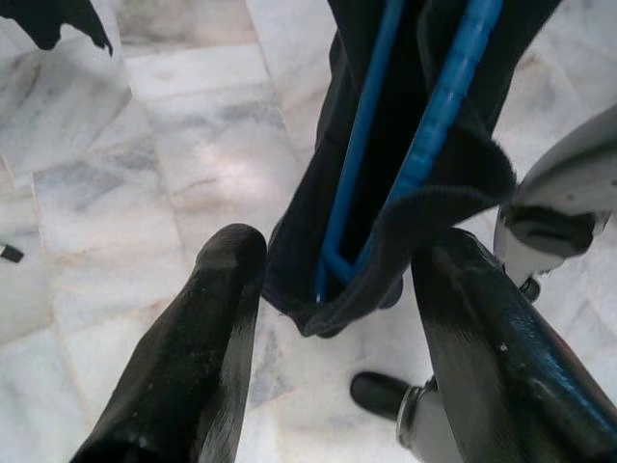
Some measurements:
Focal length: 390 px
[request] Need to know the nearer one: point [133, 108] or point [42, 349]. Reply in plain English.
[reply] Of point [133, 108] and point [42, 349], the one in front from the camera's view is point [42, 349].
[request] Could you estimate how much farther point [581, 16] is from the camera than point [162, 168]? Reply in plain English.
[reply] Taking point [162, 168] as the reference, point [581, 16] is farther away by 123 mm.
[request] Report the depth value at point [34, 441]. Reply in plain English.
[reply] From the lens, point [34, 441] is about 658 mm away.
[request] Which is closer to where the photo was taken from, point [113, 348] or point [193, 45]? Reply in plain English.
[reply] Comparing point [113, 348] with point [193, 45], the nearer to the camera is point [113, 348].
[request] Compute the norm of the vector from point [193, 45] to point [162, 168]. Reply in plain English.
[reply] The distance from point [193, 45] to point [162, 168] is 309 mm.
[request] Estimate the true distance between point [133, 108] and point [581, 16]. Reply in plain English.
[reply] The direct distance between point [133, 108] and point [581, 16] works out to 1064 mm.
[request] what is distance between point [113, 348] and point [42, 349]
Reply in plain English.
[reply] Measured point to point, point [113, 348] and point [42, 349] are 128 mm apart.
